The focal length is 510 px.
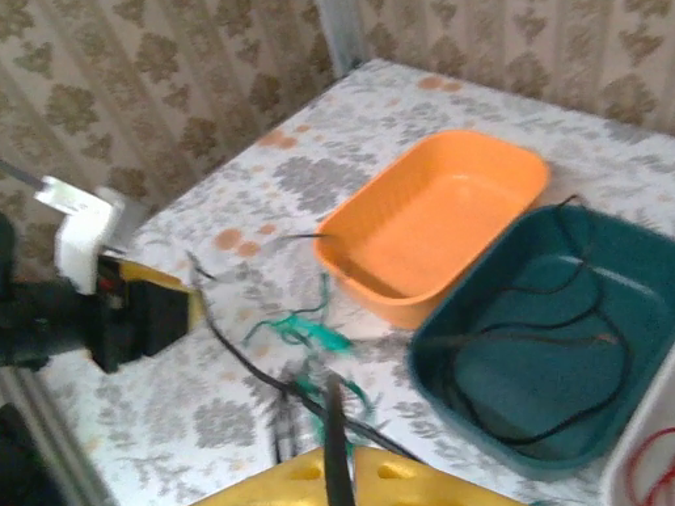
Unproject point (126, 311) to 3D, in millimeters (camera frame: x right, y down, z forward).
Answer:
(-158, 44, 381)

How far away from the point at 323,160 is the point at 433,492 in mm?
691

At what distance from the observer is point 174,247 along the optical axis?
69.1cm

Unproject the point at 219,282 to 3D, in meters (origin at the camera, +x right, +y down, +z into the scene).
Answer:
(-0.143, 0.036, 0.621)

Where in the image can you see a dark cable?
(337,488)

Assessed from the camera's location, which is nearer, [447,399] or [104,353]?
[104,353]

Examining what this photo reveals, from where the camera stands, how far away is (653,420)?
0.367 metres

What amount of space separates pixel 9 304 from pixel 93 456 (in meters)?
0.257

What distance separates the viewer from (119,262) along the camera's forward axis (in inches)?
16.23

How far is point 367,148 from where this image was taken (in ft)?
2.406

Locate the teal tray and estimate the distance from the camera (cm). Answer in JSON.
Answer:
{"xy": [654, 278], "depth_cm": 45.1}

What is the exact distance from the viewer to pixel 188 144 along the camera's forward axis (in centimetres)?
83.1

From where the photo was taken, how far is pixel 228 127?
34.16 inches

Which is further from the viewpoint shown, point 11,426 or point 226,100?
point 226,100

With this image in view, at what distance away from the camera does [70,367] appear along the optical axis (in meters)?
0.587

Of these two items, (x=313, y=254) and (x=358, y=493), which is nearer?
(x=358, y=493)

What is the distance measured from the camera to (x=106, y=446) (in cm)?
50.1

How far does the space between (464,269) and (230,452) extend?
0.898ft

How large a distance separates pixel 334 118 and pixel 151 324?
51.5 cm
